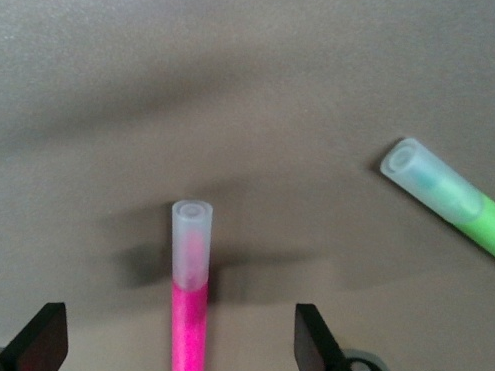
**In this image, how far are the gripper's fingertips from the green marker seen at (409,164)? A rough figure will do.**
4 inches

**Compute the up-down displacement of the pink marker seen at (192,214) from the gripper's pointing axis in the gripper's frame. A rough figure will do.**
2 inches up

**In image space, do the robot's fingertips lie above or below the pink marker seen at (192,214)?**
below

